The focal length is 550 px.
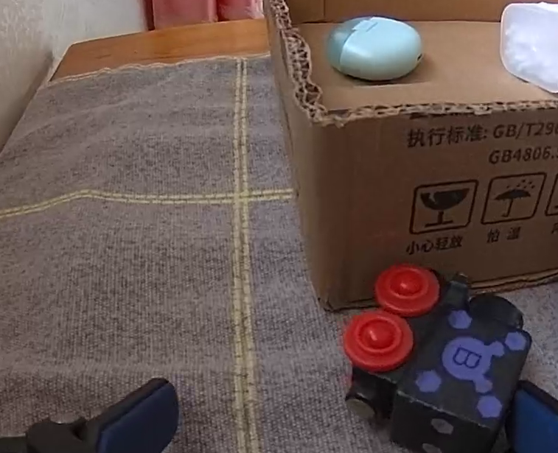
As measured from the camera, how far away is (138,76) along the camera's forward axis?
1.069 ft

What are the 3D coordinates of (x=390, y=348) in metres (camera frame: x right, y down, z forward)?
(0.028, 0.031, 0.135)

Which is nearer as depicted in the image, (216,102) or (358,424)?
(358,424)

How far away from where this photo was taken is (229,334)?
0.183 meters

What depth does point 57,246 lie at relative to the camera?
21.3 cm

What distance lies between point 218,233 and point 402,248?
3.16 inches

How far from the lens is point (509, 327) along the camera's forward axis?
13.8 cm

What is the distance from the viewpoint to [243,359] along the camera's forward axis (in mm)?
175

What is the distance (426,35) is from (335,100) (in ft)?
0.408

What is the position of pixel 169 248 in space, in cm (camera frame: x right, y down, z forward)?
(-4.3, 0.8, 21.3)

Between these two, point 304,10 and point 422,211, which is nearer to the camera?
point 422,211

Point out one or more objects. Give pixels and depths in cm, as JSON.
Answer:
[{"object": "black cube toy", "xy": [452, 373], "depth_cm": 13.0}, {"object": "blanket-covered worktop", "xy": [113, 233], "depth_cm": 21.9}]

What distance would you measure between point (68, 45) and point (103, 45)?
0.078 meters

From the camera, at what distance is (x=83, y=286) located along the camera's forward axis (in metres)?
0.197

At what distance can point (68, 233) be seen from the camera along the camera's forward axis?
0.717ft

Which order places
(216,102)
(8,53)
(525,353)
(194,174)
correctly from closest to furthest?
1. (525,353)
2. (194,174)
3. (216,102)
4. (8,53)

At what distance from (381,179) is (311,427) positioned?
7.6 centimetres

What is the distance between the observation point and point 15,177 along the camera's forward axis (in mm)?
262
